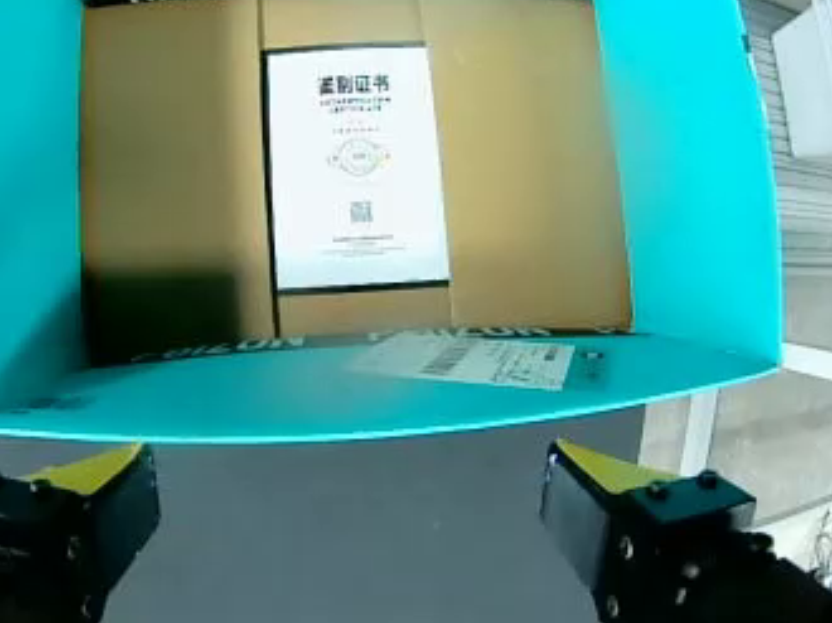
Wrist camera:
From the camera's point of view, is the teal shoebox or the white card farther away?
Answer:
white card
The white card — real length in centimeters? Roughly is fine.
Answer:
17
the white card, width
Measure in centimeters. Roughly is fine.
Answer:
12
